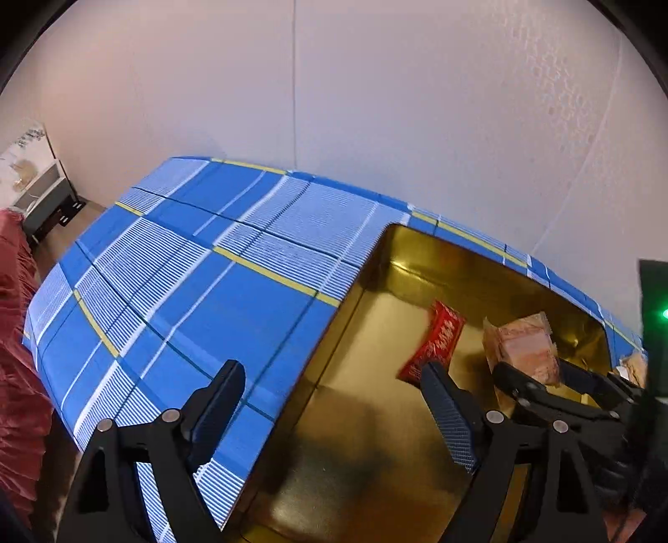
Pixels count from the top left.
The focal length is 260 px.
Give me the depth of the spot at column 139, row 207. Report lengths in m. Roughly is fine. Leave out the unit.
0.32

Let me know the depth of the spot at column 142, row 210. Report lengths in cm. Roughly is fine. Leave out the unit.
31

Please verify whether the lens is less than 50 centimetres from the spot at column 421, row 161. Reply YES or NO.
YES

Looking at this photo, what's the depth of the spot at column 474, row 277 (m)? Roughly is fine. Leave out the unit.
0.21

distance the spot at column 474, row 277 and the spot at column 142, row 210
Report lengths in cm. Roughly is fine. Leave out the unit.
46

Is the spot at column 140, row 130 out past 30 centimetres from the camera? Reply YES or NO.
YES

